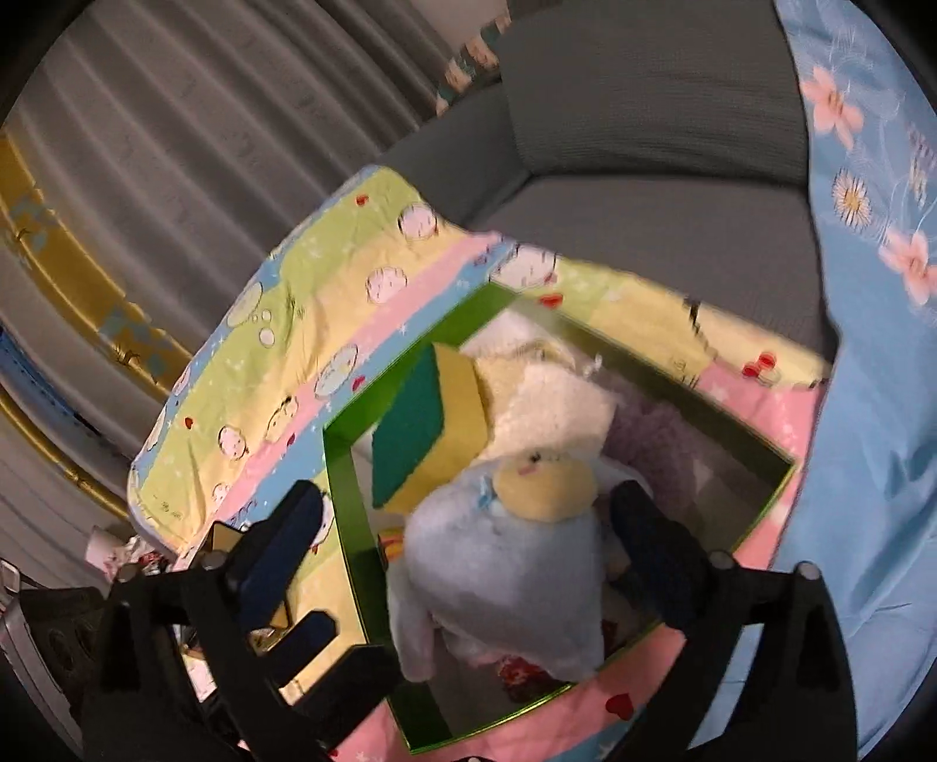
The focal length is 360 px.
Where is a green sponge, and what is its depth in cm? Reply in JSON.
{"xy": [434, 427], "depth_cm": 16.9}
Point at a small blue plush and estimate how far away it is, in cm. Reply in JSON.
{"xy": [499, 567], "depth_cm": 8.7}
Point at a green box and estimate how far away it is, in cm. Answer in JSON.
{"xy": [359, 538], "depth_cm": 21.3}
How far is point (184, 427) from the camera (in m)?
0.567
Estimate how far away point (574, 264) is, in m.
0.373
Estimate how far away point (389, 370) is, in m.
0.307
